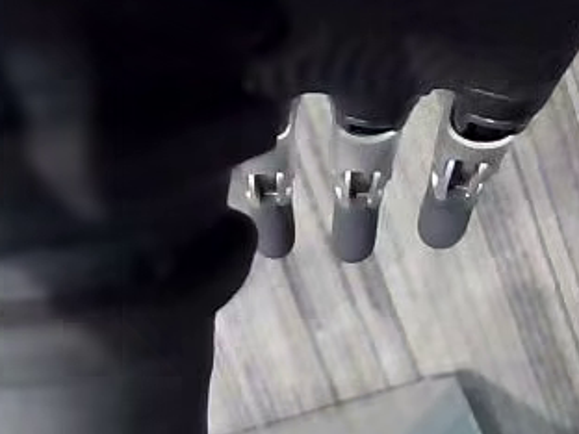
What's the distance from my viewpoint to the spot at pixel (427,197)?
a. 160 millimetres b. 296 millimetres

a

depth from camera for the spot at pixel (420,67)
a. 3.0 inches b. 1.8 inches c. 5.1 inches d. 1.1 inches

a

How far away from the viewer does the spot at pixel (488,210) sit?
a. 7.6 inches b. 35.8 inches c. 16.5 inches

c

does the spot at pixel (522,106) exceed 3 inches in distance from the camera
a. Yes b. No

a

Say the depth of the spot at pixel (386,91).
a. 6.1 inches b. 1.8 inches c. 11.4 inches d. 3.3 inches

d

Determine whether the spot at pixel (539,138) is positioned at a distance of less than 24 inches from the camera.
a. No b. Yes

b

